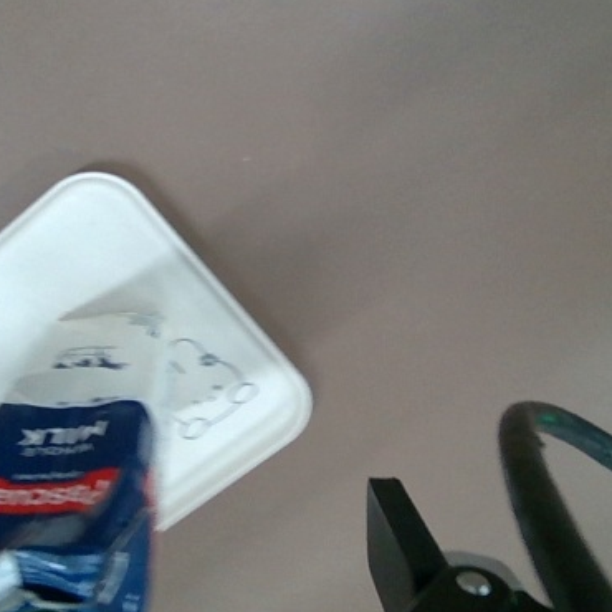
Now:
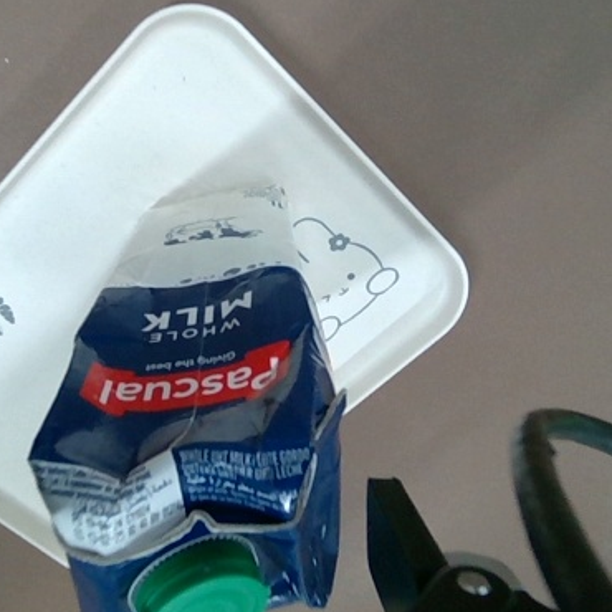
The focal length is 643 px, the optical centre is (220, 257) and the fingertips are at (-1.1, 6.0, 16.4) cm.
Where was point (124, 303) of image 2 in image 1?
[12, 417]
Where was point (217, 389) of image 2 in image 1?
[61, 501]
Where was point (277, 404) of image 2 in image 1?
[95, 517]
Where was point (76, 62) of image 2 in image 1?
[7, 201]
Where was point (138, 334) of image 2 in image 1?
[14, 447]
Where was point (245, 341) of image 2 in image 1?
[91, 463]
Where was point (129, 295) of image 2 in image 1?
[17, 410]
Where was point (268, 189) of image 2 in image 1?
[151, 316]
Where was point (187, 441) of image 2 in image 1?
[28, 541]
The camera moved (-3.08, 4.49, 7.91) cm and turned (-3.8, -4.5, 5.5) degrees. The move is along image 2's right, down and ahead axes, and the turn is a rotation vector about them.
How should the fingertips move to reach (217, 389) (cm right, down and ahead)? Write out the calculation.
In image 1: (61, 501)
Lens distortion: small
Corrected for the turn = (61, 501) rotated by (3.8, 4.5, -5.5) degrees = (138, 461)
Disparity in x = 138 − 217 = -79 px
Pixels from centre = 138 − 220 = -82 px
Depth = (focal length × move right − pixels from centre × move ahead) / disparity = (643 × (-3.08) − (-82) × 7.91) / (-79) = (-1980.44 − (-648.62)) / (-79) = -1331.82 / (-79) = 16.9 cm
Right of the camera = (x − centre x) × depth / focal length = (217 − 220) × 16.9 / 643 = -0.1 cm
Down from the camera = (y − centre y) × depth / focal length = (389 − 257) × 16.9 / 643 = 3.5 cm
From the fingertips = (right, down, depth) − fingertips = (-0.1, 3.5, 16.9) − (-1.1, 6.0, 16.4) = (1.0, -2.5, 0.5) cm
Would closing now pinch that exact spot? no
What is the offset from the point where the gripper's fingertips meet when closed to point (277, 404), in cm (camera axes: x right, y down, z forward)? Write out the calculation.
In image 1: (95, 517)
Lens distortion: small
Corrected for the turn = (95, 517) rotated by (3.8, 4.5, -5.5) degrees = (172, 474)
Disparity in x = 172 − 277 = -105 px
Pixels from centre = 172 − 220 = -48 px
Depth = (focal length × move right − pixels from centre × move ahead) / disparity = (643 × (-3.08) − (-48) × 7.91) / (-105) = (-1980.44 − (-379.68)) / (-105) = -1600.76 / (-105) = 15.2 cm
Right of the camera = (x − centre x) × depth / focal length = (277 − 220) × 15.2 / 643 = 1.3 cm
Down from the camera = (y − centre y) × depth / focal length = (404 − 257) × 15.2 / 643 = 3.5 cm
From the fingertips = (right, down, depth) − fingertips = (1.3, 3.5, 15.2) − (-1.1, 6.0, 16.4) = (2.4, -2.5, -1.2) cm
Would closing now pinch that exact spot? no
